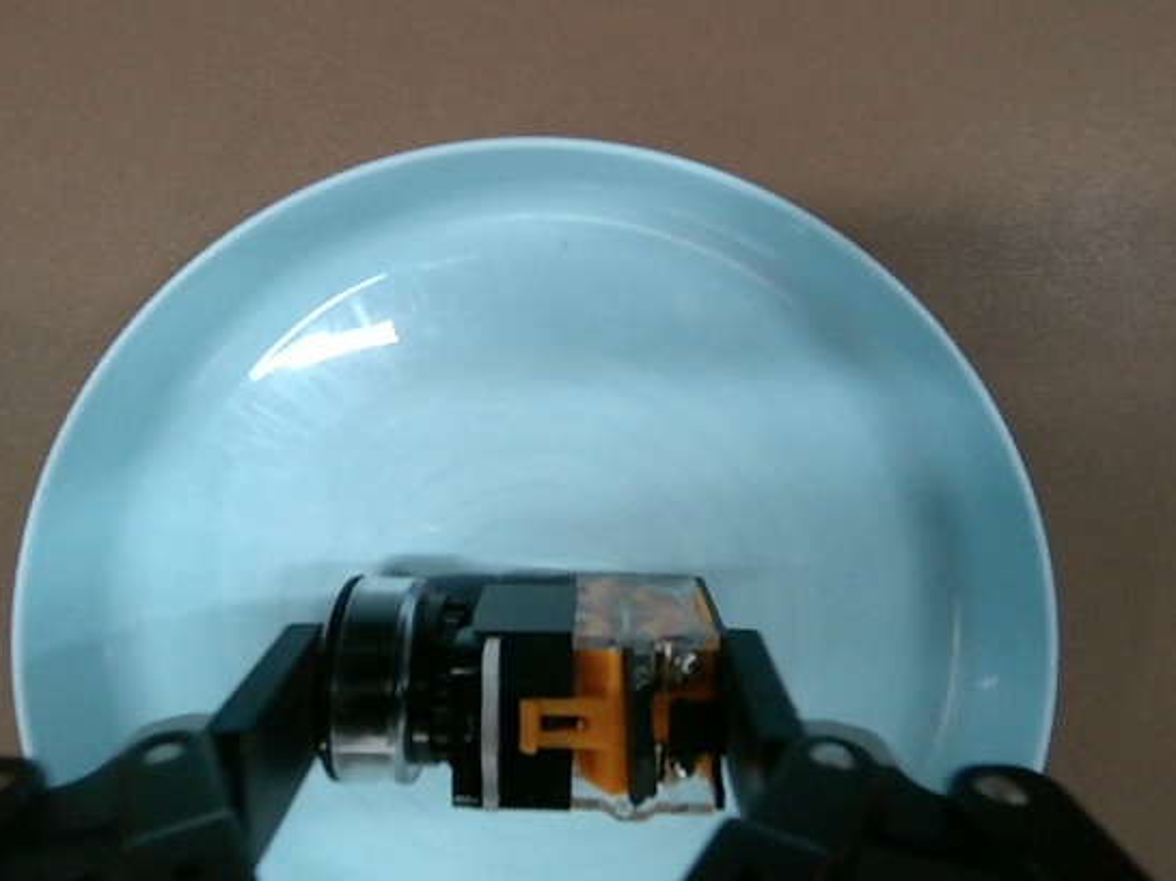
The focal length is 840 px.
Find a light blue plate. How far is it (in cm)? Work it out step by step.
Position in the image: (516, 353)
Endpoints: (51, 458), (1020, 463)
Apparent size = √((1020 − 51)² + (463 − 458)²) = 969 px
True size ≈ 16.9 cm
Depth = focal length × true size ÷ apparent size = 840 × 16.9 ÷ 969 = 14.7 cm
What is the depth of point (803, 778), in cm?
10.6
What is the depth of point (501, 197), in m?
0.150
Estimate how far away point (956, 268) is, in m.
0.163
